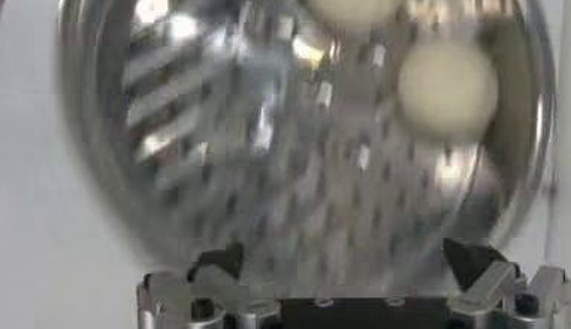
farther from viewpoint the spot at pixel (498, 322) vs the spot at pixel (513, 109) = The spot at pixel (513, 109).
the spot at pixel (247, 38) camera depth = 0.339 m.
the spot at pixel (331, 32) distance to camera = 0.348 m.
